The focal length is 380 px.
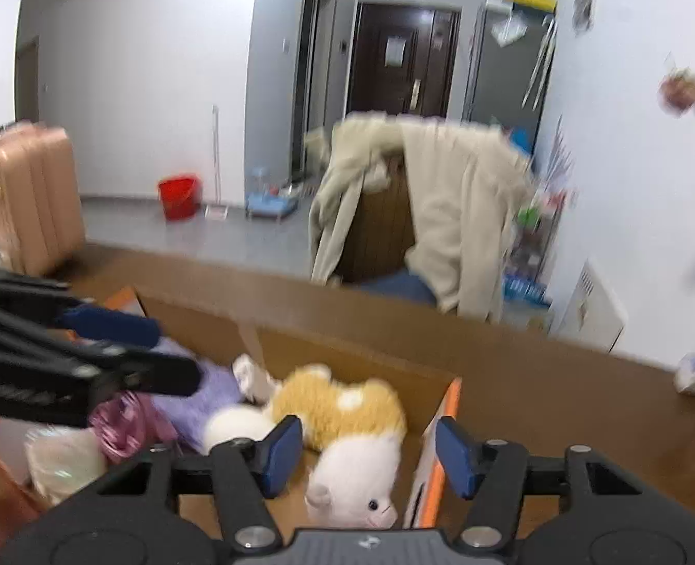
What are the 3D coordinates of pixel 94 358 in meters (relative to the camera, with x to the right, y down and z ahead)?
(-0.089, 0.023, 0.112)

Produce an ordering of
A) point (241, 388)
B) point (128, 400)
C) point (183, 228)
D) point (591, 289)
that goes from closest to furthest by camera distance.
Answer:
point (128, 400)
point (241, 388)
point (591, 289)
point (183, 228)

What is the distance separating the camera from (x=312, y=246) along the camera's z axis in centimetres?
106.3

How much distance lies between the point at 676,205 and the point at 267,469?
0.967 meters

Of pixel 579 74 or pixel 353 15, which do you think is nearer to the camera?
pixel 579 74

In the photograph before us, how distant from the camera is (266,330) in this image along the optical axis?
0.319m

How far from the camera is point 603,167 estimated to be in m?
1.112

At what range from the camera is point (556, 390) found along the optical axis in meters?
0.364

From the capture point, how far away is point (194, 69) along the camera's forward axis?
234.1 cm

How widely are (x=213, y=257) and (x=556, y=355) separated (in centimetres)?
212.8

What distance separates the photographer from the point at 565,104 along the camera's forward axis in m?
1.685

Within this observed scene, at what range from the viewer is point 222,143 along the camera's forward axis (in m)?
2.583

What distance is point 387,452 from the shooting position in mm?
237

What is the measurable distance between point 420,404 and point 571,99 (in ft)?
6.555

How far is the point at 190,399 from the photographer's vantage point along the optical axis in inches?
11.59

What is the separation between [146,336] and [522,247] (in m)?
1.857

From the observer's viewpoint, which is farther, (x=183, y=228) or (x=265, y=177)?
(x=265, y=177)

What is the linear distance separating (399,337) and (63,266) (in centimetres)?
58.3

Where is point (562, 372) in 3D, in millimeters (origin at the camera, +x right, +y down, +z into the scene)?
(253, 100, 393)

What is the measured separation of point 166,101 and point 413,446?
10.124 feet

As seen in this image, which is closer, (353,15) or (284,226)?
(284,226)

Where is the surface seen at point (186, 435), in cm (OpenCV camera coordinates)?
(-13.1, 11.8, 27.1)

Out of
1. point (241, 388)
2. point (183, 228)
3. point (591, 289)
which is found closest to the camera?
point (241, 388)
